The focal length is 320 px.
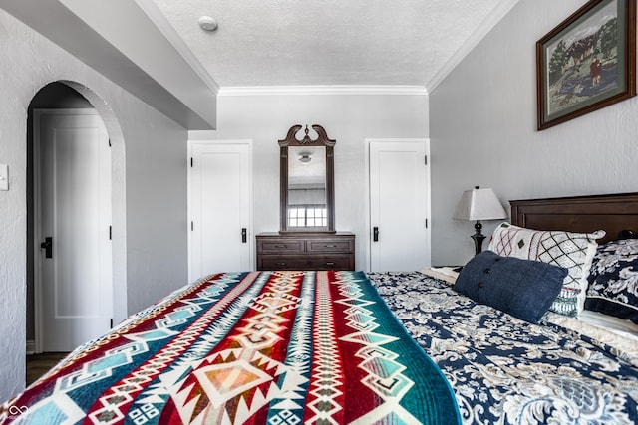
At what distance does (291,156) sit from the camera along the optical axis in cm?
368

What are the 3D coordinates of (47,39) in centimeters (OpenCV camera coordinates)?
(-149, -95, 175)

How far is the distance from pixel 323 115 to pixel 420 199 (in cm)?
152

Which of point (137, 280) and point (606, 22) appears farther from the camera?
point (137, 280)

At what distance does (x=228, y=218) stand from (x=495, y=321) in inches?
124

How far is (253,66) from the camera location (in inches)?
126

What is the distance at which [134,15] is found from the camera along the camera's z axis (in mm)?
2064

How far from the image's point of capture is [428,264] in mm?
3785

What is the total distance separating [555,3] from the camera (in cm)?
181

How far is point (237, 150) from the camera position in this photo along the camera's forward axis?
380 cm

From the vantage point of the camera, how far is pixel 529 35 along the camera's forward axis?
2023 millimetres

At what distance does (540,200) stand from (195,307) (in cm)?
199

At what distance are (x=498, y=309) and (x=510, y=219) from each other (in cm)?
111

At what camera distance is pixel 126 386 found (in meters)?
0.75

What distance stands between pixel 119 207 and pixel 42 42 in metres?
1.14

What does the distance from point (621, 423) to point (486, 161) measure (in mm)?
2163

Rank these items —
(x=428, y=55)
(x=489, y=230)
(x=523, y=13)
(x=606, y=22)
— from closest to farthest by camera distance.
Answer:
(x=606, y=22), (x=523, y=13), (x=489, y=230), (x=428, y=55)

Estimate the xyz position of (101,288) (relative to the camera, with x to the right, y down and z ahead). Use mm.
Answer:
(-1893, 658, 2768)

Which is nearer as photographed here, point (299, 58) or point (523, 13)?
point (523, 13)

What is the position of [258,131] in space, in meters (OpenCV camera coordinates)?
(-0.72, -0.96, 3.79)

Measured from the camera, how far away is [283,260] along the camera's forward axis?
338 centimetres

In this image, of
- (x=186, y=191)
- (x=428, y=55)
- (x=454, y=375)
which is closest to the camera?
(x=454, y=375)

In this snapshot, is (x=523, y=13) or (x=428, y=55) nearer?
(x=523, y=13)
